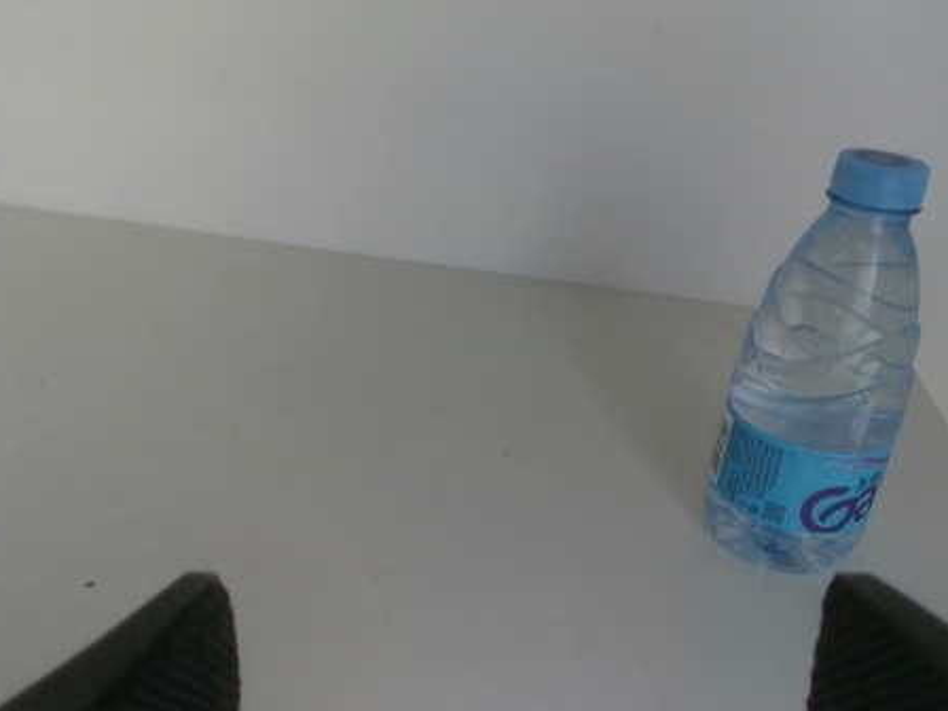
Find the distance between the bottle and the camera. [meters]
0.346
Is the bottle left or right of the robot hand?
right
